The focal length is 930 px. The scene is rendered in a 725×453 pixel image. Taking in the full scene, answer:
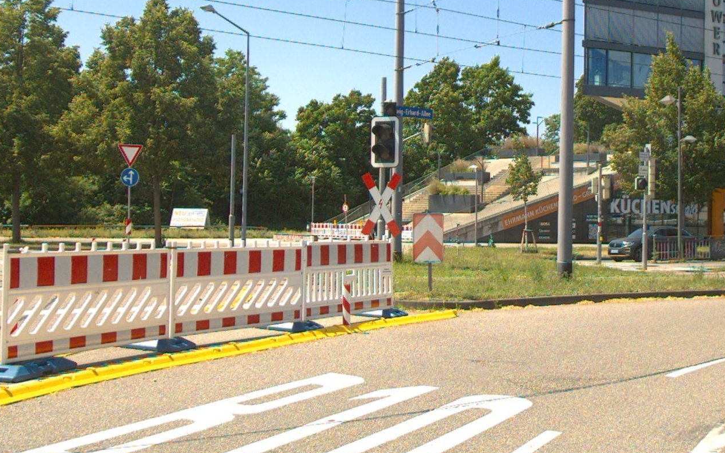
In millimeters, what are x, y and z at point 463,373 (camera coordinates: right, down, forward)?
(979, 1356, 8967)

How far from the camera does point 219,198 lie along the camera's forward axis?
77.8m

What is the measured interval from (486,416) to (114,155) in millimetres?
39181

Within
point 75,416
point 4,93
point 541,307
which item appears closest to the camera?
point 75,416

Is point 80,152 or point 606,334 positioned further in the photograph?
point 80,152

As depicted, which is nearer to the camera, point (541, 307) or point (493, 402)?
point (493, 402)

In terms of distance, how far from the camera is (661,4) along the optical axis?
64992 mm

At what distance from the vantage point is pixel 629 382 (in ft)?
28.9

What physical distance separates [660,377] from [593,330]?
11.0ft

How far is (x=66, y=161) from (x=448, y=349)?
1564 inches

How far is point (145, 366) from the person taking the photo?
341 inches

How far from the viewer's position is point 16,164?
45.5m

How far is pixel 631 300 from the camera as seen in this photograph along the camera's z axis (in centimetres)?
1679

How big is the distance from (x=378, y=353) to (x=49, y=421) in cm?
428

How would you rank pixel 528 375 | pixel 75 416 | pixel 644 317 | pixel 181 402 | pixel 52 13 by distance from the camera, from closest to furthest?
pixel 75 416, pixel 181 402, pixel 528 375, pixel 644 317, pixel 52 13

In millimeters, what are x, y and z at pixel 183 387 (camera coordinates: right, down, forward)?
(-1468, 1256, 7774)

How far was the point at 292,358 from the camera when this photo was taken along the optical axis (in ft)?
31.6

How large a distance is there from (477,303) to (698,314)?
3.71 meters

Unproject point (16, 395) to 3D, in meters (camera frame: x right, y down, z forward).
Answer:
(-2.55, 1.19, 7.09)

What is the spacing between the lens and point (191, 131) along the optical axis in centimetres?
4503

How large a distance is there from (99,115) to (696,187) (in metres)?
31.1

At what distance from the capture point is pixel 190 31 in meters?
46.2

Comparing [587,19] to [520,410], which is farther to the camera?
[587,19]
